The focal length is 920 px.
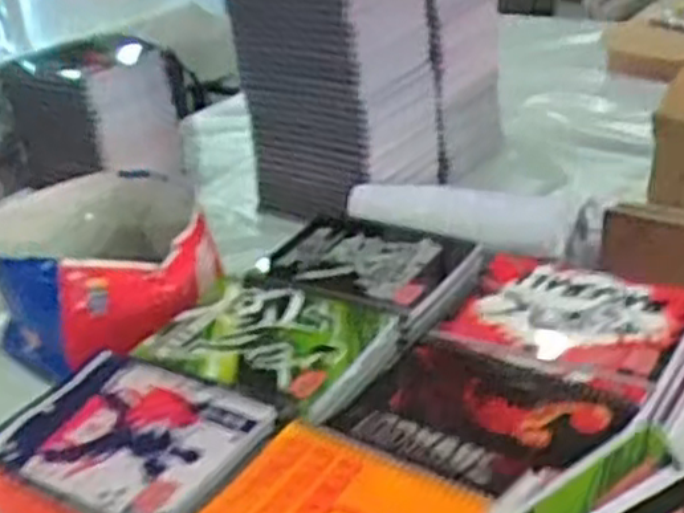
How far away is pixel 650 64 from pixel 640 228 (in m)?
0.63

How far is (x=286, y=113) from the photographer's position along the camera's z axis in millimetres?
1013

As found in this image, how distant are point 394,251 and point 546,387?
229 mm

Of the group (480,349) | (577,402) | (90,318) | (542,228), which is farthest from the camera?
(542,228)

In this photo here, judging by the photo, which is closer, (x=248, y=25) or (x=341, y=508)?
(x=341, y=508)

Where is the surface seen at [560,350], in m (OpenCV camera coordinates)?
(0.170, 0.073, 0.721)

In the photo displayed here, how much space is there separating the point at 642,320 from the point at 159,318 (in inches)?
16.27

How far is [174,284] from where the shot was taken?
0.82 meters

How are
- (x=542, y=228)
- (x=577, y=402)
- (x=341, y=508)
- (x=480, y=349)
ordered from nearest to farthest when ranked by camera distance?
(x=341, y=508)
(x=577, y=402)
(x=480, y=349)
(x=542, y=228)

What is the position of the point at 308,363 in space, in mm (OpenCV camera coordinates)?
(-27, 86, 738)

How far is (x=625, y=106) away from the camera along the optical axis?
129.2 centimetres

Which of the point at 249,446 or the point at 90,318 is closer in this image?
the point at 249,446

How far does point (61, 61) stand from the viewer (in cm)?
113.0

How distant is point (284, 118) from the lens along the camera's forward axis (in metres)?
1.02

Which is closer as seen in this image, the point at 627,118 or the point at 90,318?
the point at 90,318

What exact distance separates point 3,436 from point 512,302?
1.377 feet

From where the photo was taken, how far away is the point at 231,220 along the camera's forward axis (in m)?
1.08

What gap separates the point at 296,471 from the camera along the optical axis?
61.2 centimetres

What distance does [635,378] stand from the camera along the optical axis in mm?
687

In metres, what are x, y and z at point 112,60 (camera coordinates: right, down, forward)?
(-0.279, -0.238, 1.120)

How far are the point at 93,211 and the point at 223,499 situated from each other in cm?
42.4

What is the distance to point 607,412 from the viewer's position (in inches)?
25.96

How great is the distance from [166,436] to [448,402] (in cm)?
20.7
